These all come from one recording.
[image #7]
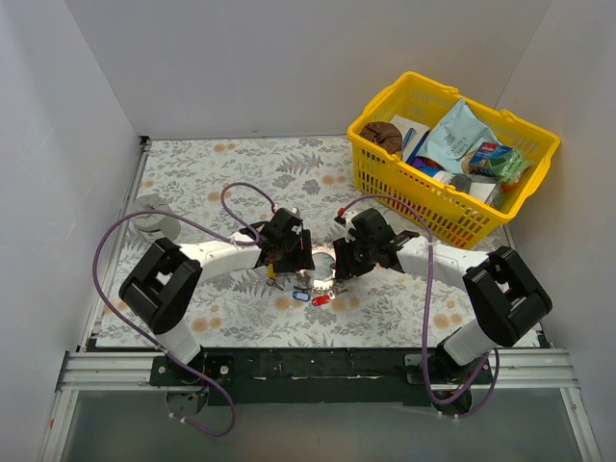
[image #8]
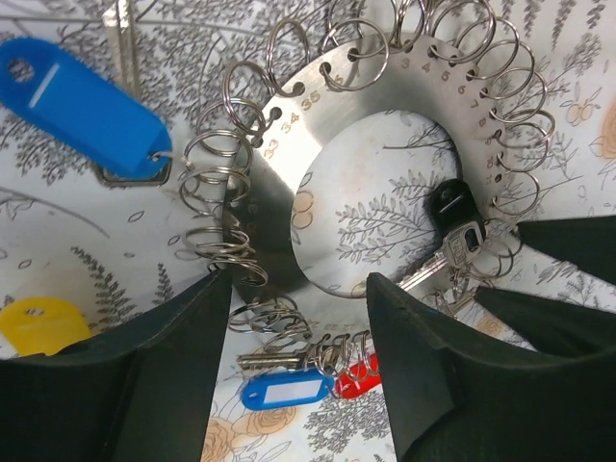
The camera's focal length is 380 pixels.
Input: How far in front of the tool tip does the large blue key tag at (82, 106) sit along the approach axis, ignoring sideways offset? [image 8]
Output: 1.0 cm
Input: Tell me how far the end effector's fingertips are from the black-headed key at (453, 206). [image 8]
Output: 8.3 cm
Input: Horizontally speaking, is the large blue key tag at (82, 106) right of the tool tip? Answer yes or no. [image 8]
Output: No
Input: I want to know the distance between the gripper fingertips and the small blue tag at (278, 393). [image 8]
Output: 7.4 cm
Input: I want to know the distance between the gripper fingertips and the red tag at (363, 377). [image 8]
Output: 9.3 cm
